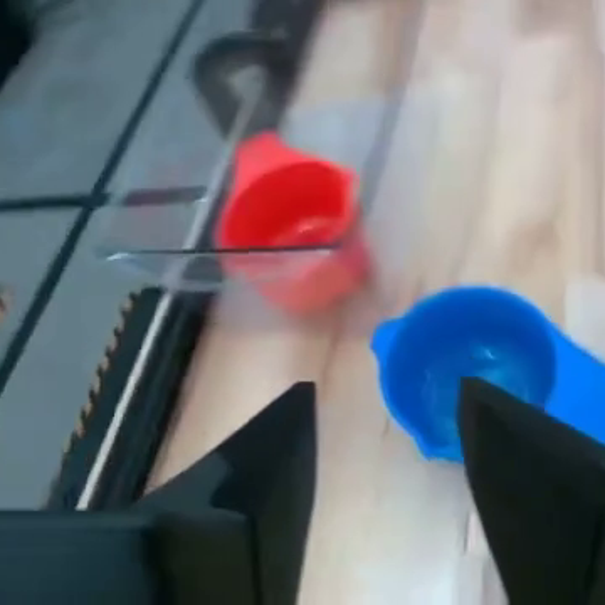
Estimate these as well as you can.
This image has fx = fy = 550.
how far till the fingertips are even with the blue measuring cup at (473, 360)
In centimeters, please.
16.2 cm

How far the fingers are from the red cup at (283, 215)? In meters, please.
0.252 m

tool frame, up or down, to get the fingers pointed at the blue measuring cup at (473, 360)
down

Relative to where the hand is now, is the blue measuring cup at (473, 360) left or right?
right

